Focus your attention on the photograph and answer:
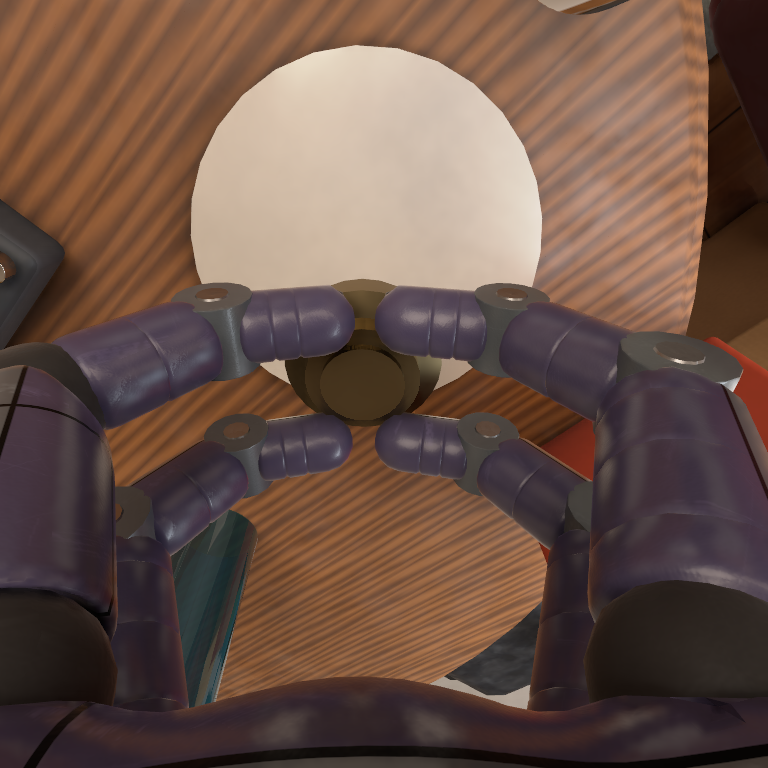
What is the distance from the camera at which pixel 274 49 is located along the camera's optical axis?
0.218m

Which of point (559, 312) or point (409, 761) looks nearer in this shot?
point (409, 761)

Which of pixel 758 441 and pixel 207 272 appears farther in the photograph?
pixel 207 272

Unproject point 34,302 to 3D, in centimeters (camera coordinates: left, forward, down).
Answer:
(22.5, 28.1, -5.2)

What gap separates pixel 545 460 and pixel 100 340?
0.372 feet

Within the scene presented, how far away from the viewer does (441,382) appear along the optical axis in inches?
12.36

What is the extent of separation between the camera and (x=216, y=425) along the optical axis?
0.136m

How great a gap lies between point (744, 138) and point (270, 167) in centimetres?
119.3

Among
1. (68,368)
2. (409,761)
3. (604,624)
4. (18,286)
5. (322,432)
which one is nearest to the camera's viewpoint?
(409,761)

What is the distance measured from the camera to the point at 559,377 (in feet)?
0.315

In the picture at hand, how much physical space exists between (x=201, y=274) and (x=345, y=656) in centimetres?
48.2

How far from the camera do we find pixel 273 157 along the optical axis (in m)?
0.232

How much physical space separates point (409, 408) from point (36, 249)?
0.240 metres

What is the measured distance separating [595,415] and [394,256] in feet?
0.628

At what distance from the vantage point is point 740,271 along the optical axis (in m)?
0.933

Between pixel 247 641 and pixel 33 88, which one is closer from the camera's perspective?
pixel 33 88

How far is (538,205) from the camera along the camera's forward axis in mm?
252

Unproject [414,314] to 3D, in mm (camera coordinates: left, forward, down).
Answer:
(-8, 112, -18)

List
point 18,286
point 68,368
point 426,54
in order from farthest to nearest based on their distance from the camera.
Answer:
point 18,286
point 426,54
point 68,368

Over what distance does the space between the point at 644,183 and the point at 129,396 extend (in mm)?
290

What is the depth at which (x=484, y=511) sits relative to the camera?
401 mm

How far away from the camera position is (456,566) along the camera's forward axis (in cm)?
44.3

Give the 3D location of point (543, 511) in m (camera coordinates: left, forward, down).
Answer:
(-0.042, 0.115, 0.034)
